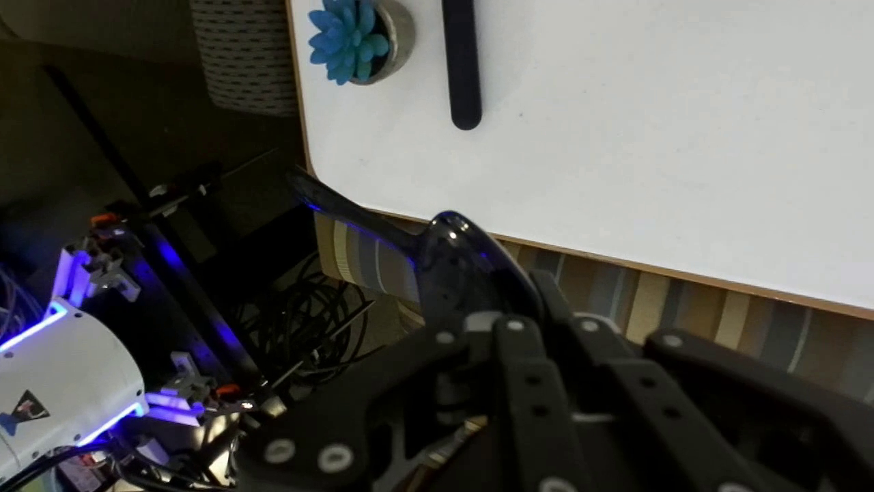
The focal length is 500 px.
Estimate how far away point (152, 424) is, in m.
0.821
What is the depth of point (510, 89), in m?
0.374
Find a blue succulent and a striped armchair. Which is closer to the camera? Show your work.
Blue succulent: pixel (347, 43), depth ≈ 33.4 cm
Striped armchair: pixel (814, 342), depth ≈ 40.9 cm
Comparison: 33.4 < 40.9
Closer to the camera: blue succulent
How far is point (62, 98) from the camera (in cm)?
54.2
